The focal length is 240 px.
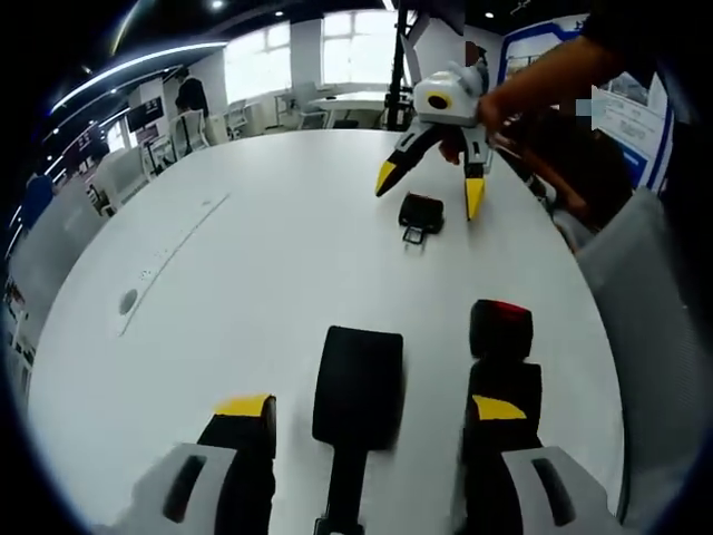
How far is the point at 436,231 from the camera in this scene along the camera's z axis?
262 mm

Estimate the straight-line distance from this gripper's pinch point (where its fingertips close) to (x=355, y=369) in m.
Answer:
0.023

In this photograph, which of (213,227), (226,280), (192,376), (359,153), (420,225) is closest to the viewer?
(192,376)

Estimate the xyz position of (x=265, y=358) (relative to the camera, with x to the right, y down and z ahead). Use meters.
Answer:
(-0.080, 0.056, 0.165)

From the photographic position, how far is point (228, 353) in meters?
0.164

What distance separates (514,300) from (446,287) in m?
0.074

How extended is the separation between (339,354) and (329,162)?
1.303 feet

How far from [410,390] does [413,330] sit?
4.9cm

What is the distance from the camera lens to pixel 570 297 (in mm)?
204

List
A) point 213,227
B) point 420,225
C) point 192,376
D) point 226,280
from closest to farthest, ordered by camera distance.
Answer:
1. point 192,376
2. point 226,280
3. point 420,225
4. point 213,227

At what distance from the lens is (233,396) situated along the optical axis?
142mm

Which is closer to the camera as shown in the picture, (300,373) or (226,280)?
(300,373)

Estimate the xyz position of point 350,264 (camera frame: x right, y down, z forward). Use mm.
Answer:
(-17, -21, 229)

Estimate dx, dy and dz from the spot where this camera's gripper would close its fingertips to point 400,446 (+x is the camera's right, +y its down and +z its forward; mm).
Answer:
(17, 45, 11)

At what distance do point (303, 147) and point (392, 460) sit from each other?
1.992 feet

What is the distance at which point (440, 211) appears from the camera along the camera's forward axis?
252 mm

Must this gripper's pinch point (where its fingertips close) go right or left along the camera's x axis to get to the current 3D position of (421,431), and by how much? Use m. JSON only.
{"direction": "right", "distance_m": 0.032}

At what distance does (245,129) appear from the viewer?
3.056 m

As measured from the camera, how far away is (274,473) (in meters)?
0.109

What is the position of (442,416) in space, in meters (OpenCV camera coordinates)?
(0.051, 0.089, 0.139)

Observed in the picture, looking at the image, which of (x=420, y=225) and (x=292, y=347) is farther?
(x=420, y=225)

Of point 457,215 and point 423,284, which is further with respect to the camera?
point 457,215

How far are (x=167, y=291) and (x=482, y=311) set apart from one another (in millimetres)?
326

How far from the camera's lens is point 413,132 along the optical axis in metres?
0.256

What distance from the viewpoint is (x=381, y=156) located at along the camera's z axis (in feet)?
1.412

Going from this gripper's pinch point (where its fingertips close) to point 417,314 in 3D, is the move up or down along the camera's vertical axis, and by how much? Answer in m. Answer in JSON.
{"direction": "up", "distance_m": 0.035}

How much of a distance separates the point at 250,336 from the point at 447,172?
41.8cm
